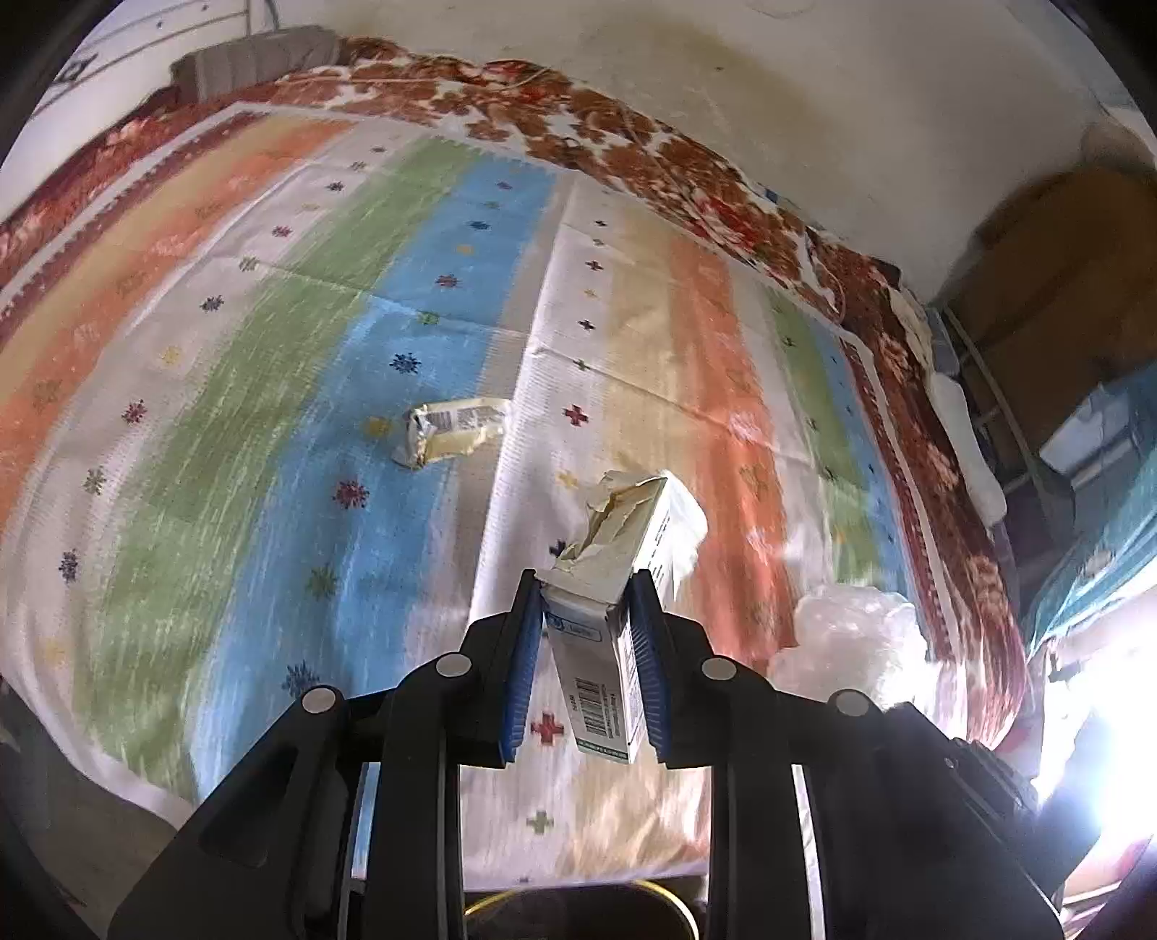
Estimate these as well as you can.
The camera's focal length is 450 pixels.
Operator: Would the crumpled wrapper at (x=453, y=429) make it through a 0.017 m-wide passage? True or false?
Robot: false
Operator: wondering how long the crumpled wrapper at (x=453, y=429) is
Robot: 6.6 cm end to end.
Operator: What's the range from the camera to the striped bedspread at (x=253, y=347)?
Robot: About 25.9 cm from the camera.
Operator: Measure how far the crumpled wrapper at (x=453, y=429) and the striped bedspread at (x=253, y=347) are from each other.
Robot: About 18.1 cm, straight-line.
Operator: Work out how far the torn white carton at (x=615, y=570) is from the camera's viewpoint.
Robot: It's roughly 12.0 cm from the lens.
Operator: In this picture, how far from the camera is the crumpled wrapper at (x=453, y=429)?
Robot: Depth: 28.0 cm.
